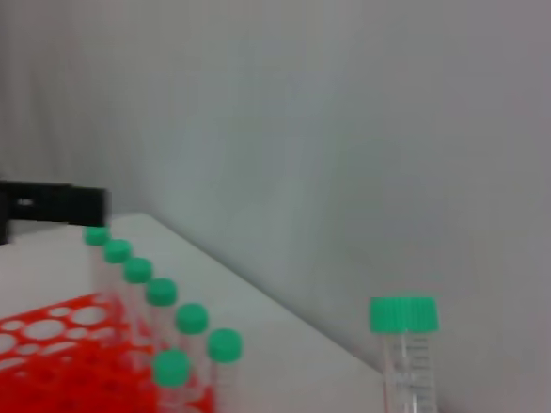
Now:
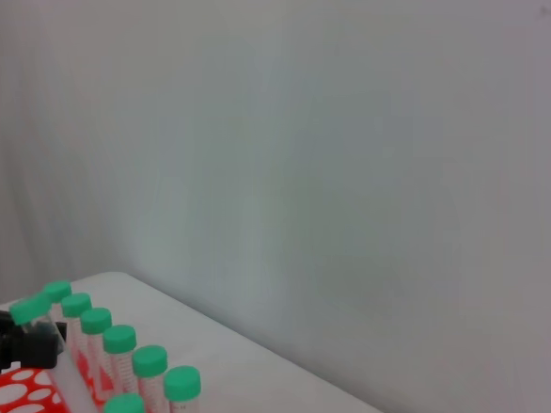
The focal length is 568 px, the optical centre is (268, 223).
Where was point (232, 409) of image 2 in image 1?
[256, 367]
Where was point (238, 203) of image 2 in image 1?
[279, 166]
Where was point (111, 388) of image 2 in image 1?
[147, 336]
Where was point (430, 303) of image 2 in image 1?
[465, 291]
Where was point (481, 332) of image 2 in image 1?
[514, 326]
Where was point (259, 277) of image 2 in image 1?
[291, 241]
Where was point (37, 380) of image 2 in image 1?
[74, 318]
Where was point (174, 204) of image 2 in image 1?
[211, 157]
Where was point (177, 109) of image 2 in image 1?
[227, 61]
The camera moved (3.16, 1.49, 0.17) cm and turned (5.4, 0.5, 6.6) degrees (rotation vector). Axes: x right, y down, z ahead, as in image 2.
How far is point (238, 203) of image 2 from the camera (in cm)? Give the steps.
In image 1: (279, 166)
Lens distortion: small
Without the rotation = (279, 166) rotated by (-5.4, -0.5, -6.6) degrees = (270, 219)
Parallax in x = 270 − 238 = 32 px
Pixels from centre = 270 − 268 = 2 px
Depth = (focal length × move right − pixels from centre × move ahead) / parallax = (568 × 3.16 − 2 × 0.17) / 32 = (1794.88 − 0.34) / 32 = 1794.54 / 32 = 56.1 cm
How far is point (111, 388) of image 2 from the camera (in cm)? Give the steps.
In image 1: (147, 336)
Lens distortion: small
Without the rotation = (147, 336) rotated by (-5.4, -0.5, -6.6) degrees = (156, 407)
Parallax in x = 156 − 111 = 45 px
Pixels from centre = 156 − 268 = -112 px
Depth = (focal length × move right − pixels from centre × move ahead) / parallax = (568 × 3.16 − (-112) × 0.17) / 45 = (1794.88 − (-19.04)) / 45 = 1813.92 / 45 = 40.3 cm
